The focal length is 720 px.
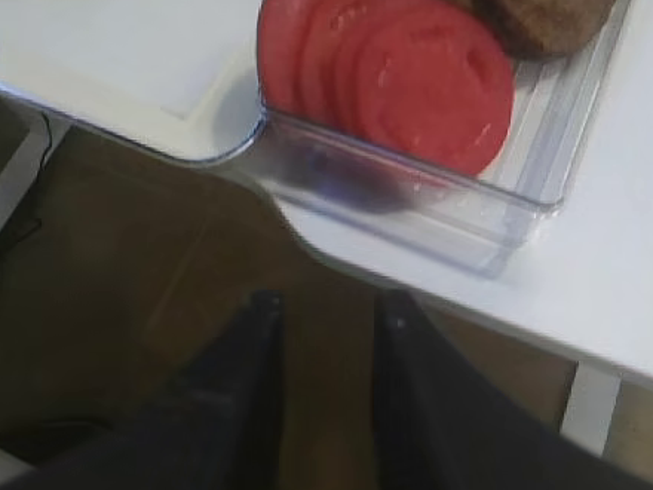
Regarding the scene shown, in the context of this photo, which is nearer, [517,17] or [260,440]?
[260,440]

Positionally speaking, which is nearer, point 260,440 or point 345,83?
point 260,440

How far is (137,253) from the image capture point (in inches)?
47.59

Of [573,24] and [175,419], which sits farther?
[573,24]

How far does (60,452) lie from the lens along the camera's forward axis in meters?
1.000

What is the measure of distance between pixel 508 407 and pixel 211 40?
324 mm

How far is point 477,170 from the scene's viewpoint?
0.324 m

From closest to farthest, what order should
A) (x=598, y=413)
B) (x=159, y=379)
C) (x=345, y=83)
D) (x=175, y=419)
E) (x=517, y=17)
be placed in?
(x=175, y=419)
(x=345, y=83)
(x=517, y=17)
(x=598, y=413)
(x=159, y=379)

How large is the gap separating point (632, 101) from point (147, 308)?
3.105 ft

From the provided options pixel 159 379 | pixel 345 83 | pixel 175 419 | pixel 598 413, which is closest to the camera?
pixel 175 419

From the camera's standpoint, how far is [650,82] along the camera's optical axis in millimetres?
348

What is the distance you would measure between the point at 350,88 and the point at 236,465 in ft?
0.788

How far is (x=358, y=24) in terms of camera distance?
0.301 metres

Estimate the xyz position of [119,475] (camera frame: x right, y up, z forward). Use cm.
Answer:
(-1.8, -2.0, 6.5)

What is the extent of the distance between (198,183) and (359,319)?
372mm

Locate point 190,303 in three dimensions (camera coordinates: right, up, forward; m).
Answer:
(-0.217, -0.093, 1.168)

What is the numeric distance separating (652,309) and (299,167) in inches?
6.48

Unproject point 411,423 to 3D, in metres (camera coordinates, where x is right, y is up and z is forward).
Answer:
(0.009, -0.020, 0.082)

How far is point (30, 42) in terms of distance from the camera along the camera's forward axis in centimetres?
37.6

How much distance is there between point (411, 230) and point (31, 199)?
1087mm

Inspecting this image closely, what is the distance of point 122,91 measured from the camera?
361 mm

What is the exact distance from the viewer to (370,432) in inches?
42.35

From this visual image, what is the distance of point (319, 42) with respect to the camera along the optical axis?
299 millimetres
